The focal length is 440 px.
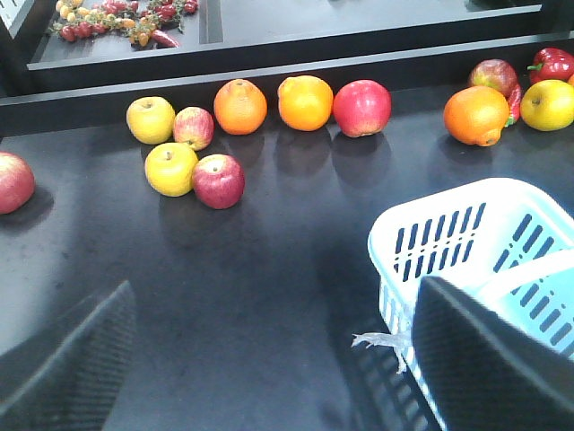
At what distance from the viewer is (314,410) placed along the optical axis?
474 mm

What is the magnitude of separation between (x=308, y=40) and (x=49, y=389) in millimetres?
853

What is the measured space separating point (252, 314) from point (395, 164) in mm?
335

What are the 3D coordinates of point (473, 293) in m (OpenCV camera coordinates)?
(0.161, 0.077, 0.362)

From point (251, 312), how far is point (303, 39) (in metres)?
0.54

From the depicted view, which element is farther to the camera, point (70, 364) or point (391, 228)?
point (391, 228)

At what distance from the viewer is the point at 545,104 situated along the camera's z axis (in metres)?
0.69

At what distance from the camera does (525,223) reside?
50.4 cm

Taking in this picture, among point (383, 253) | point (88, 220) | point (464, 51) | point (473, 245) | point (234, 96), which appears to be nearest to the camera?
point (383, 253)

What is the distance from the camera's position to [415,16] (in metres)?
1.00

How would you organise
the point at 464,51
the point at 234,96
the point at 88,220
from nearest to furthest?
1. the point at 88,220
2. the point at 234,96
3. the point at 464,51

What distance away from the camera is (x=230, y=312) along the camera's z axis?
55.4 cm

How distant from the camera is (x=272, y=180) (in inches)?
27.62

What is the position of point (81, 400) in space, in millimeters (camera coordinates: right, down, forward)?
(-38, 40, 89)

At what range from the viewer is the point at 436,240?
0.55 m

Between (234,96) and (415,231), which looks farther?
(234,96)

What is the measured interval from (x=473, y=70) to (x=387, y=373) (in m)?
0.54

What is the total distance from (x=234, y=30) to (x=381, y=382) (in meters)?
0.81

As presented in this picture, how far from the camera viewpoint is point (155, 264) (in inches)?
23.96

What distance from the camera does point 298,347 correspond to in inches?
20.47

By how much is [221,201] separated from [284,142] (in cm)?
18.5

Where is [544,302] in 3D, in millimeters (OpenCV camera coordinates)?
(302, 116, 500)

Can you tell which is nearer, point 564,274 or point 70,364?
point 70,364
